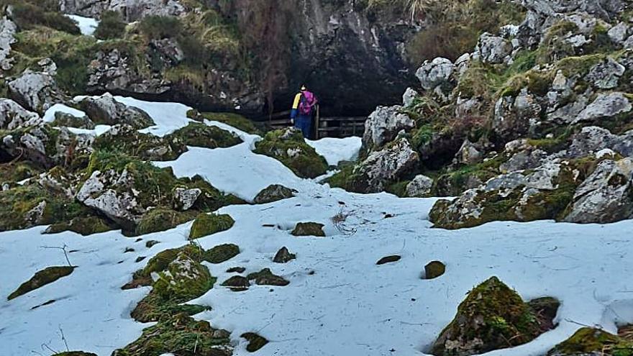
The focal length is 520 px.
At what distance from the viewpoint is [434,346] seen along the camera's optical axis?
375cm

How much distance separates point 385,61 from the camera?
16172 millimetres

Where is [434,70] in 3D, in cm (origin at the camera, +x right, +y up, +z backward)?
(270, 246, -1184)

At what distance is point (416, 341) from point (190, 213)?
16.6ft

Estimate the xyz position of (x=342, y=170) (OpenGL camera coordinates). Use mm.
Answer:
(535, 147, -10578)

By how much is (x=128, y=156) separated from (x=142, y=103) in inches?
204

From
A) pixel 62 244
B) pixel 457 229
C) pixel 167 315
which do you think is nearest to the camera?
pixel 167 315

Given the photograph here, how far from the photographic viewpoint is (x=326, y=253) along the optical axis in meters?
5.95

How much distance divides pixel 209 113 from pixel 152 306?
11227 millimetres

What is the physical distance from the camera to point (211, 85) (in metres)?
16.0

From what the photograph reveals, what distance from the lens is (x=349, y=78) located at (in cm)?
1697

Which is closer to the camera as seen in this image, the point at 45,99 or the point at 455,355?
the point at 455,355

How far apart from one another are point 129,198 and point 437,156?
5419 millimetres

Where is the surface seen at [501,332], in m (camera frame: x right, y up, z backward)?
(1.27, -1.06, -3.57)

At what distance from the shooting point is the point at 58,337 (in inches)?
187

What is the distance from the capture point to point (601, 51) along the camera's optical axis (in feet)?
30.2

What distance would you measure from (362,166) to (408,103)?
2.43 m

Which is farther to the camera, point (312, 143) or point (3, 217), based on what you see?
point (312, 143)

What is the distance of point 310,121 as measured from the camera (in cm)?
1625

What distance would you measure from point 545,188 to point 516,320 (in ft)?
10.2

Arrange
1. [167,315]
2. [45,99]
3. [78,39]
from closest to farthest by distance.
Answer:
[167,315]
[45,99]
[78,39]

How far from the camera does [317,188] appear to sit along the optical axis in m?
9.46

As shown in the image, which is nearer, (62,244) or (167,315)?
(167,315)
